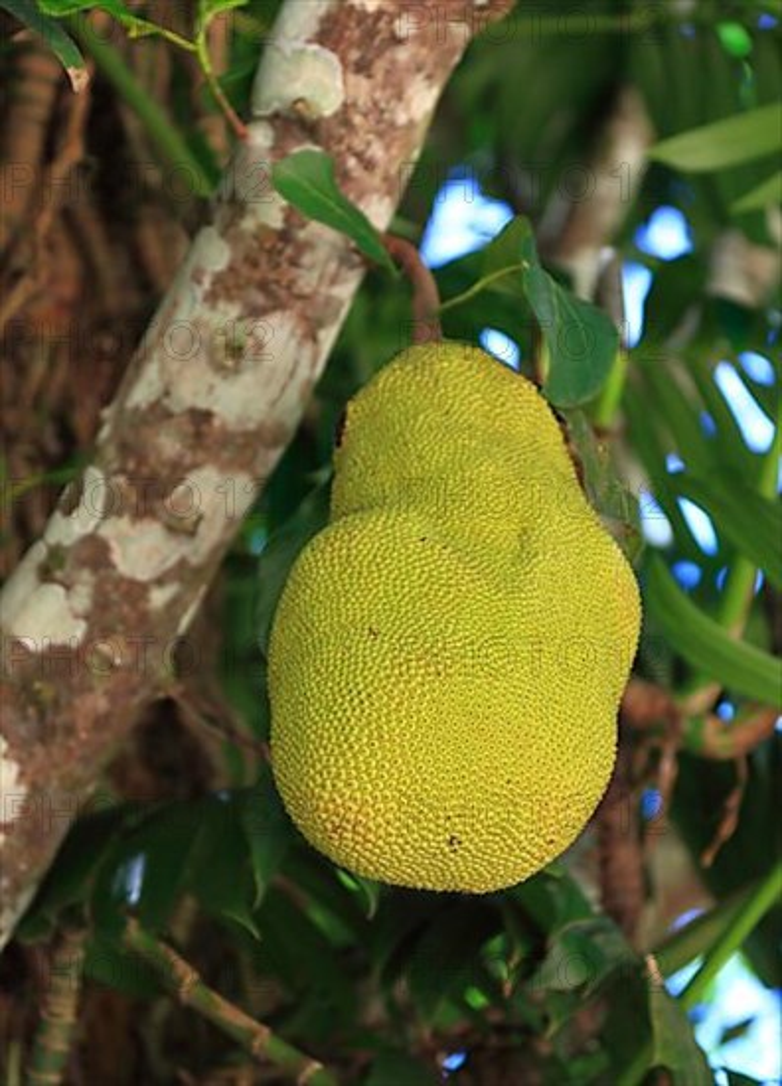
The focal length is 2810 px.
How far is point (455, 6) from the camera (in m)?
1.952
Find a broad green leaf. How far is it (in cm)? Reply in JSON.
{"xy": [605, 484], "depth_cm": 188.4}
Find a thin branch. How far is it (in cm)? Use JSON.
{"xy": [143, 107], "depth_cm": 233.7}
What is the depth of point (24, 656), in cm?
191.4
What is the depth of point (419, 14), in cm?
193.1
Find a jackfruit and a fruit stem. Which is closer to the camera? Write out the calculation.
Jackfruit: at (451, 636), depth ≈ 164.9 cm
Fruit stem: at (419, 289), depth ≈ 195.5 cm
Depths: 164.9 < 195.5
Closer: jackfruit
